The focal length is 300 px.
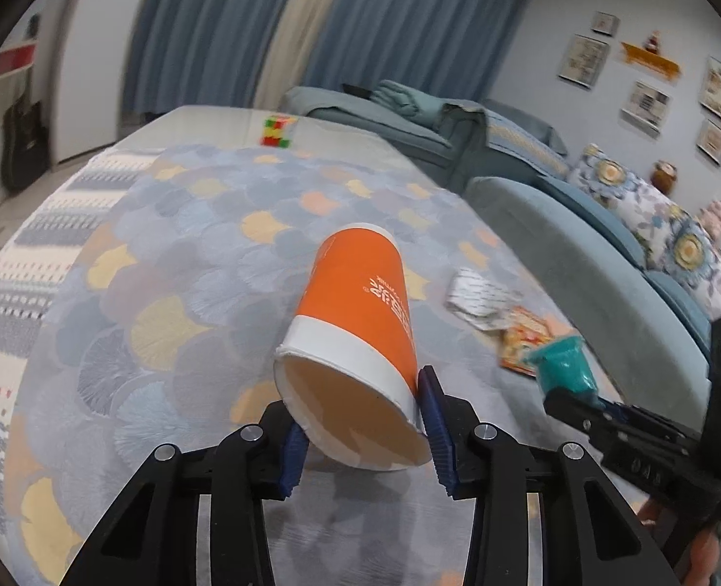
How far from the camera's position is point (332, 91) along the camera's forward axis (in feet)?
4.934

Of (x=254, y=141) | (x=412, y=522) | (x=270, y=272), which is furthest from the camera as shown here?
(x=254, y=141)

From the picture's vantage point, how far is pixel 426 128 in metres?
1.338

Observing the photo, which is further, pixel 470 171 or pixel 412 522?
pixel 470 171

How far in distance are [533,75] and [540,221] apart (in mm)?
1760

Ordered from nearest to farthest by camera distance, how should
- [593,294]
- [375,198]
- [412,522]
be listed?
[412,522] < [375,198] < [593,294]

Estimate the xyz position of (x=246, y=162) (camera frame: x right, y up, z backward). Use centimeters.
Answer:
(-16.5, 18.9, -38.4)

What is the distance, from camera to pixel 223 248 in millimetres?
234

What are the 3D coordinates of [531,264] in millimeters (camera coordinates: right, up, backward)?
(588, 103, -918)

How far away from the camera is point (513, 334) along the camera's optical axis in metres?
0.261

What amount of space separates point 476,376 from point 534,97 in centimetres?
241.7

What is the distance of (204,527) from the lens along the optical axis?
8.8cm

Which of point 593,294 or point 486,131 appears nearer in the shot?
point 593,294

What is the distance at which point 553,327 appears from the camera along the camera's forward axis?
311 mm

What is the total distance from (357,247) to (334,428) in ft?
0.270

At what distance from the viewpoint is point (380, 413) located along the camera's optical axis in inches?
3.54

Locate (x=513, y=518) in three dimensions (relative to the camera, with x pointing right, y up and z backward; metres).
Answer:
(0.030, -0.045, -0.041)

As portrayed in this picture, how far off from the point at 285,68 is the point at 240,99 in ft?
1.190

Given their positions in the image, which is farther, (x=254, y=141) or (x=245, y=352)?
(x=254, y=141)

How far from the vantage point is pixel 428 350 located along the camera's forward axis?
0.722ft

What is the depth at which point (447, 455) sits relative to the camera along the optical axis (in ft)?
0.225

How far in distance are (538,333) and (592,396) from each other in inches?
5.42

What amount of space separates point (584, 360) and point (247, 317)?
237 mm
